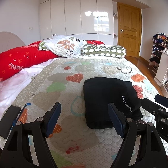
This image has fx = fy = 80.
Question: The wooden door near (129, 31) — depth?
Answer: ~201.4 centimeters

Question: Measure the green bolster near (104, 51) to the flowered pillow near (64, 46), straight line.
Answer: ~36.9 centimeters

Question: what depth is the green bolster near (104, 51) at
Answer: ~66.4 centimeters

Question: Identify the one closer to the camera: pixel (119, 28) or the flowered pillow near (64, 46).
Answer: the flowered pillow near (64, 46)

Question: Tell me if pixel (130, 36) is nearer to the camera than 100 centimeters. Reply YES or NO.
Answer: NO

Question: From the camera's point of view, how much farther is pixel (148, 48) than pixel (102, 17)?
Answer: ~32.8 centimeters

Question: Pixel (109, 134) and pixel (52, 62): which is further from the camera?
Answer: pixel (52, 62)

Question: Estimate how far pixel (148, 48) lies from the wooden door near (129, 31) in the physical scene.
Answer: ~87.7 centimeters

